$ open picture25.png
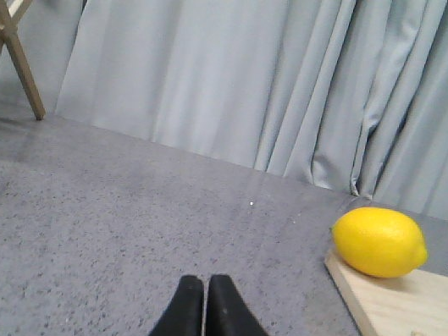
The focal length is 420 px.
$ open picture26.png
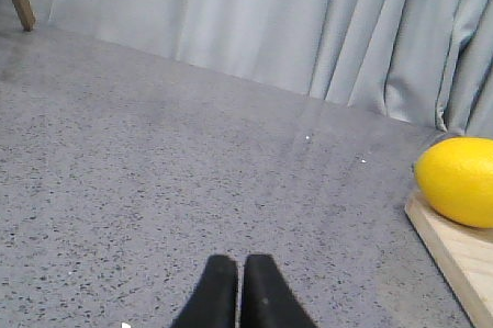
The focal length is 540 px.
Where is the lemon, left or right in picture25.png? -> right
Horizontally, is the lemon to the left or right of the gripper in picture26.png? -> right
